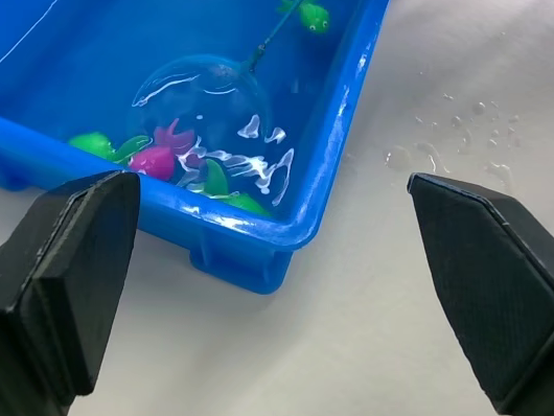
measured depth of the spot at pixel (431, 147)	25 centimetres.
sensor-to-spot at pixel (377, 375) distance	19 centimetres.
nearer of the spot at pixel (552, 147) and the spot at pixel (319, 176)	The spot at pixel (319, 176).
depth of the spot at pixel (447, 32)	30 centimetres.
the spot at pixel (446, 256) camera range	9 centimetres.
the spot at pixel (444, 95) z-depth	27 centimetres.
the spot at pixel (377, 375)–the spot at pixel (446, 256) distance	12 centimetres.
